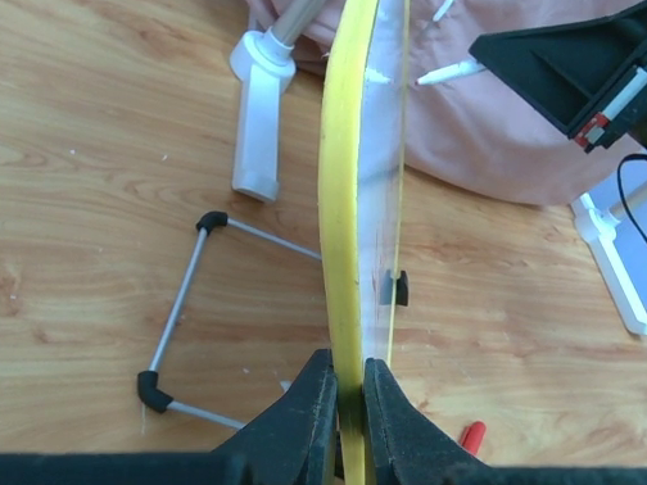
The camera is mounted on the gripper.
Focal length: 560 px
Q: In pixel coordinates with the origin at the top-left and y increasing downward, which has the larger y value: the white marker located at [469, 66] or the red-ended marker located at [476, 434]? Format: JSON
A: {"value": "the red-ended marker"}
Q: In a top-bottom mirrored copy of this photo, which side shows the red-ended marker located at [476, 434], right or left? Format: JSON
A: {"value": "right"}
Q: Viewing this photo on a small screen that starts at the top and scrolls down, which of the white marker located at [469, 66] or the red-ended marker located at [476, 434] comes into view last? Format: JSON
A: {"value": "the red-ended marker"}
Q: Could the gripper sweep through the whole right half of the photo and hit the red-ended marker located at [476, 434]? Format: JSON
A: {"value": "yes"}
